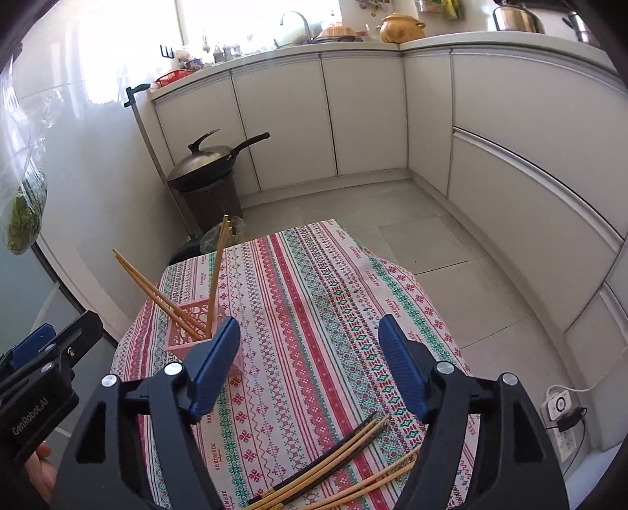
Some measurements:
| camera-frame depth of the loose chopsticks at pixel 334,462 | 7.9 inches. |
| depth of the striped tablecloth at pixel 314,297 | 15.3 inches. |
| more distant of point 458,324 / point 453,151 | Point 453,151. |
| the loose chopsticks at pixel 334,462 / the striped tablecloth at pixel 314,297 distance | 9.9 inches. |
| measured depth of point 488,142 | 21.1 inches. |
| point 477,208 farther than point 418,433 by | 19.6 inches. |
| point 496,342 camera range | 19.4 inches. |
